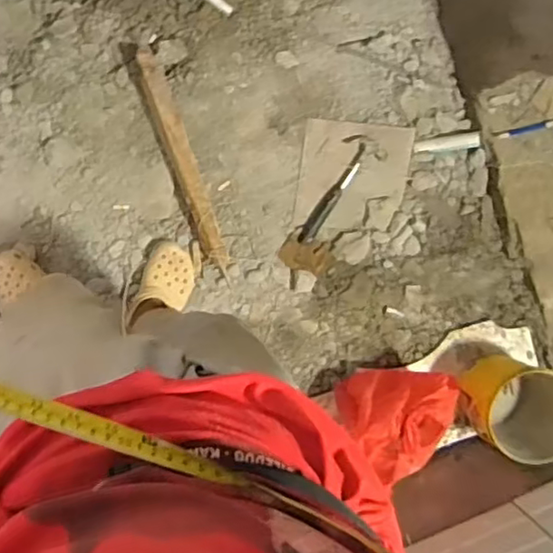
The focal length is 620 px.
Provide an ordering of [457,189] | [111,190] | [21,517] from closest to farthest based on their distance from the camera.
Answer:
[21,517], [111,190], [457,189]

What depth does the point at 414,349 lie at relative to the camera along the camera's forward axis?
152.3 centimetres

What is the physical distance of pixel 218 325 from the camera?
912mm

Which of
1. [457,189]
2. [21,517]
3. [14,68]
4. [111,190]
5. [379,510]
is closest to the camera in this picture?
[21,517]

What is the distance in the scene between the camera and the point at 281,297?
57.57 inches

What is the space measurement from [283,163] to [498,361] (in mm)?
614

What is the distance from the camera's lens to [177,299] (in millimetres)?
1348

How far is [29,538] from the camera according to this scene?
35.5 centimetres

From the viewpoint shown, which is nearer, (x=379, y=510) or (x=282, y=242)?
(x=379, y=510)

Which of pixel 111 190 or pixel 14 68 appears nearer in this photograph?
pixel 14 68

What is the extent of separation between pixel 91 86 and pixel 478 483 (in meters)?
1.21

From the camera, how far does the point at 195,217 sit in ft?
4.33

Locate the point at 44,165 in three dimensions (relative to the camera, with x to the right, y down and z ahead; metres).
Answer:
(-0.492, -0.237, 1.256)

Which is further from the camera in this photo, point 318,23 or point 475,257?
point 475,257

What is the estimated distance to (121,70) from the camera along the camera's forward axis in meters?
1.23

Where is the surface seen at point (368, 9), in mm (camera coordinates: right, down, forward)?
(195, -580, 1358)

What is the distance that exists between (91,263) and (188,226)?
23.2 centimetres

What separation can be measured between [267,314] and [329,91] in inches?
20.52

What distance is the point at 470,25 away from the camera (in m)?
1.29

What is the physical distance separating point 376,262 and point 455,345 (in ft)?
0.85

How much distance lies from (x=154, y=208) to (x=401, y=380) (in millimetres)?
643

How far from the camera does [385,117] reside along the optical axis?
142.0cm

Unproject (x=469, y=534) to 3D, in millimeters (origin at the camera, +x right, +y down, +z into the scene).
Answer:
(369, 502, 1294)
